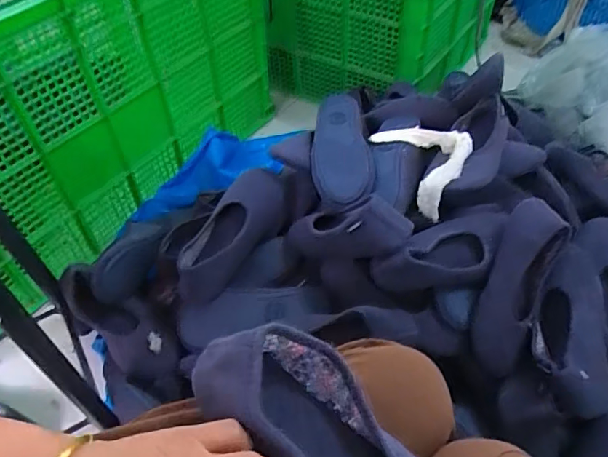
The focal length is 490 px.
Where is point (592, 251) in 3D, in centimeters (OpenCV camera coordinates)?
(43.2, 3.4, 73.5)

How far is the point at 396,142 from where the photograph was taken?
2.758 ft

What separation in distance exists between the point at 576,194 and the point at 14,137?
1.008m

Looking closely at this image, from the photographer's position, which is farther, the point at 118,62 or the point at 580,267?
the point at 118,62

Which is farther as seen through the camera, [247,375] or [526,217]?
[526,217]

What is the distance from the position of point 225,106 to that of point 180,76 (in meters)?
0.235

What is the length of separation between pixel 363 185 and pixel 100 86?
543 mm

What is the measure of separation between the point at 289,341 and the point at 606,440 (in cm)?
55.0

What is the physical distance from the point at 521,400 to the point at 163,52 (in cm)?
92.9

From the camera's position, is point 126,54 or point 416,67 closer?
point 126,54

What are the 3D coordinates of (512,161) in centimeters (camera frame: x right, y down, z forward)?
(36.0, -11.5, 84.8)

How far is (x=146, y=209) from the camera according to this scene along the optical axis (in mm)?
1114

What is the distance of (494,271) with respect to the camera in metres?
0.723

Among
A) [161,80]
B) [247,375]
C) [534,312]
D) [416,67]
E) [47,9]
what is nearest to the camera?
[247,375]

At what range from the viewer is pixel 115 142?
1011 mm

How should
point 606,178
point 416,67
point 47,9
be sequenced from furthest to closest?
point 416,67 → point 606,178 → point 47,9

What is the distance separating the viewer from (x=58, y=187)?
955mm

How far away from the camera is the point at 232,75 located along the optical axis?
1.267 m

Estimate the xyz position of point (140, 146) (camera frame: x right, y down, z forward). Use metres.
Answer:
(-0.355, -0.178, 1.068)

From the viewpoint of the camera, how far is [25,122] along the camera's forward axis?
0.845m

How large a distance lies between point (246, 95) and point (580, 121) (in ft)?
2.779

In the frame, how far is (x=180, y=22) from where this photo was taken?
105.0 cm

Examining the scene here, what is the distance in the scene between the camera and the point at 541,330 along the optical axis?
0.700 meters
